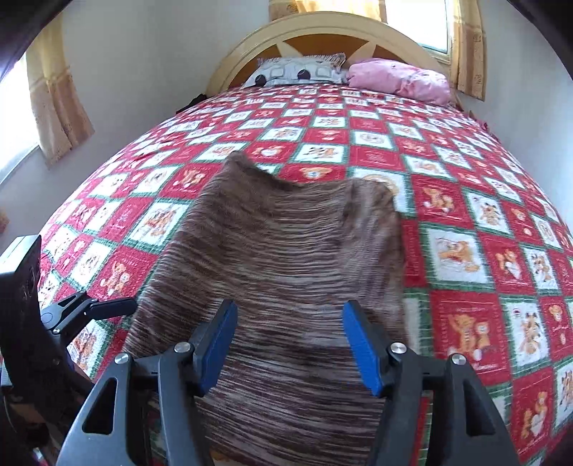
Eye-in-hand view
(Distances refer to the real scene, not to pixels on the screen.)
What's the distance between pixel column 470, row 306 and pixel column 190, row 265? Roughly is fine. 246 millimeters
If I drew a straight line from pixel column 183, row 252 to pixel column 292, row 204, how long would it be? Roughly is fine. 116 millimeters
What is the distance between the camera and pixel column 183, row 252? Roughly is fine. 158 millimeters
camera-to-pixel column 131, row 151 minus camera-to-pixel column 190, row 265? Roughly is fine. 403 millimeters
Tell me the distance from the camera to pixel column 292, row 204. Roughly is fine. 220 millimeters
In this picture, how far from the camera is pixel column 470, row 306? Roughly is fine. 145 millimeters
